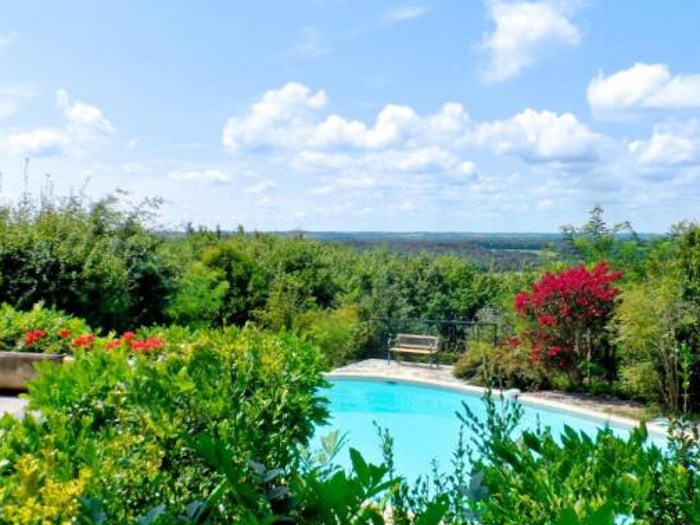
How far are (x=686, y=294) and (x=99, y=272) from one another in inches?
375

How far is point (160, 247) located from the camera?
37.7ft

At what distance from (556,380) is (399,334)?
15.7ft

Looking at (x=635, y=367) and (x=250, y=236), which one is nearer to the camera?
(x=635, y=367)

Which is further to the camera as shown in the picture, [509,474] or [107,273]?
[107,273]

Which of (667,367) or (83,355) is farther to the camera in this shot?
(667,367)

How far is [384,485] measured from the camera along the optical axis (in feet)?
4.37

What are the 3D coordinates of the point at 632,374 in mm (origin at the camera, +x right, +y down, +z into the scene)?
(4762, 1892, 9657)

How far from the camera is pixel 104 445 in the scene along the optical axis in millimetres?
2068

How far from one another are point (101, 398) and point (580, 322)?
9.72 m

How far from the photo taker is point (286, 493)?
1.51 m

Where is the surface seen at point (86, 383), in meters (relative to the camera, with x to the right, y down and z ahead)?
(-1.37, 0.63, 2.97)

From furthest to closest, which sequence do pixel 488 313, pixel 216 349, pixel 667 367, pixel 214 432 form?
pixel 488 313, pixel 667 367, pixel 216 349, pixel 214 432

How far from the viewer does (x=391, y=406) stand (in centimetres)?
1135

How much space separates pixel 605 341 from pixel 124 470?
10.9 m

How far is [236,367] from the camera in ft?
10.3

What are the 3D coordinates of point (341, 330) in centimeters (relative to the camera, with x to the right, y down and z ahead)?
(-21, 168, 1415)

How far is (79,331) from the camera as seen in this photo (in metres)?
6.33

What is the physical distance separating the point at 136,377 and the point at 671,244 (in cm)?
1207

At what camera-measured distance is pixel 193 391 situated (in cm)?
257

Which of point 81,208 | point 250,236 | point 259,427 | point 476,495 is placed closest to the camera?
point 476,495

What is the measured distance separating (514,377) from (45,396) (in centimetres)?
1015

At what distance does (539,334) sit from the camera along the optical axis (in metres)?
11.2
